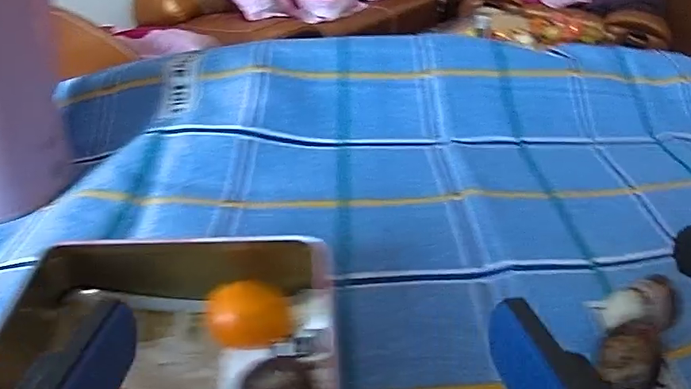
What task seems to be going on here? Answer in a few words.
Sorting small items on a table
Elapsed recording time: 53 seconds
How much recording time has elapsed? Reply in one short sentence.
53 seconds of recording time have elapsed.
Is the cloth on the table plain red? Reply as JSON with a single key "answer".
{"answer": "no"}
Grasp planning: width of the object located at [246, 312]?
Close to 4.1 cm.
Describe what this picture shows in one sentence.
A gripper reaches over a table covered with a blue checked cloth, where an open container holds a round orange object and other items, with brown sofas in the background.
